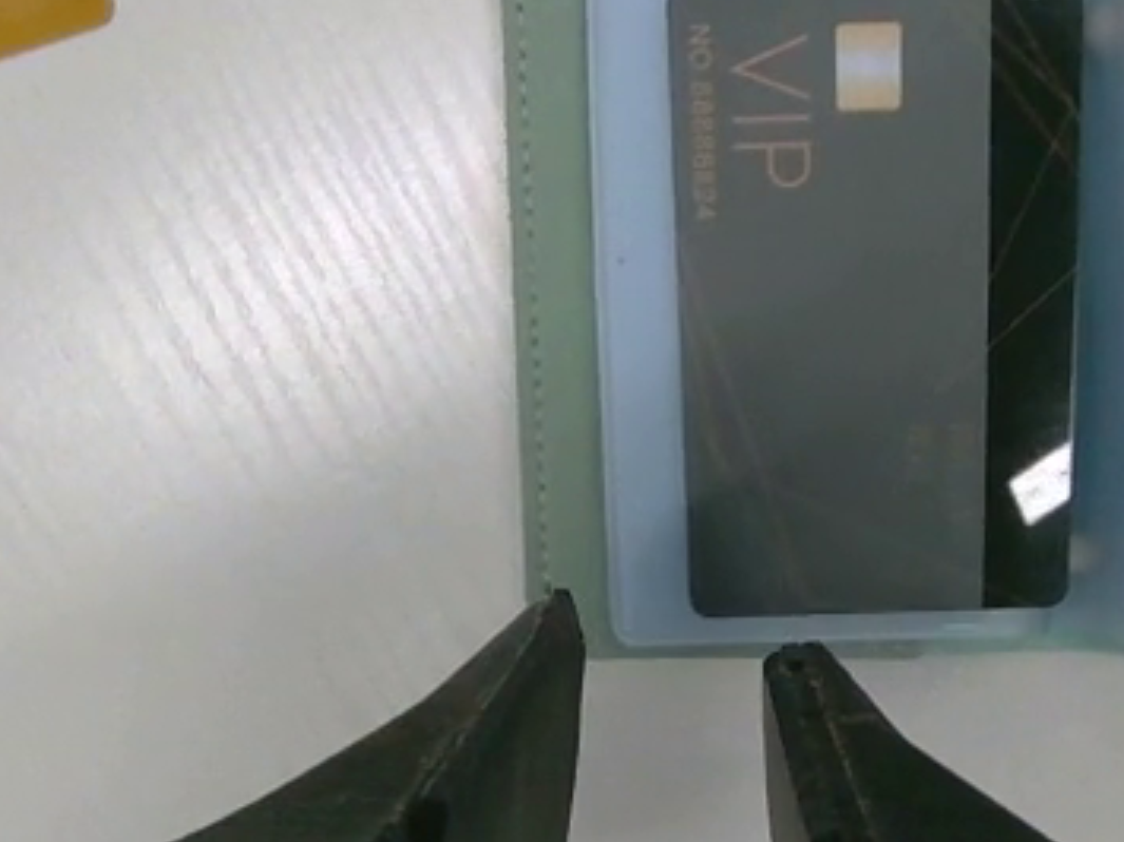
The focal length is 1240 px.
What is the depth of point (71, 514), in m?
0.19
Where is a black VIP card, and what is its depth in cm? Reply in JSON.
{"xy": [878, 128], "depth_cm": 16.9}
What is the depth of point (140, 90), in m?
0.17
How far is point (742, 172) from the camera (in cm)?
17.2
